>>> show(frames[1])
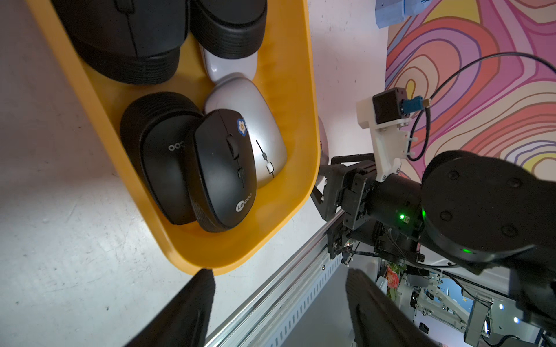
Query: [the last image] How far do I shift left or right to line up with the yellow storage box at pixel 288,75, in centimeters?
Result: right 1.1
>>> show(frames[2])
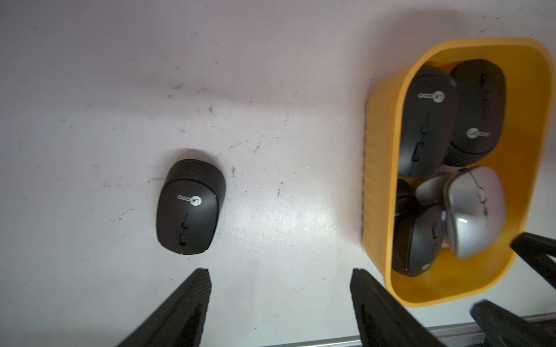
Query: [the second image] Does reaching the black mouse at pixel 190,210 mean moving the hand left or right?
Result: left
